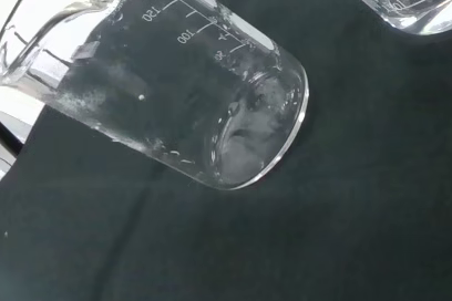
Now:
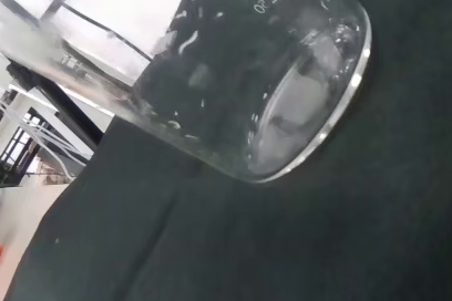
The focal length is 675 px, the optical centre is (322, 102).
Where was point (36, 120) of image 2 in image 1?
out of view
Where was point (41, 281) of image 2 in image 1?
out of view
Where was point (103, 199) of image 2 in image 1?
[52, 196]
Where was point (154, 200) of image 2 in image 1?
[117, 199]
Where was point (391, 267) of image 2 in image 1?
[342, 248]
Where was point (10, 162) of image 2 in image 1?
out of view
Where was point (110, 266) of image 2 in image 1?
[81, 254]
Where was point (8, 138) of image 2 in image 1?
out of view
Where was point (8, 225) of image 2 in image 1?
out of view
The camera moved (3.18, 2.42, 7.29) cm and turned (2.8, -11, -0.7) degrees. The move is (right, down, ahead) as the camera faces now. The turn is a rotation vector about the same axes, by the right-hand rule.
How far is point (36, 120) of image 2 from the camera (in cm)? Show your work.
In image 1: out of view, so can't triangulate
Depth by eye ≈ 249.9 cm
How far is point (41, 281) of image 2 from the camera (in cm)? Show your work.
In image 1: out of view, so can't triangulate
Depth by eye ≈ 35.5 cm
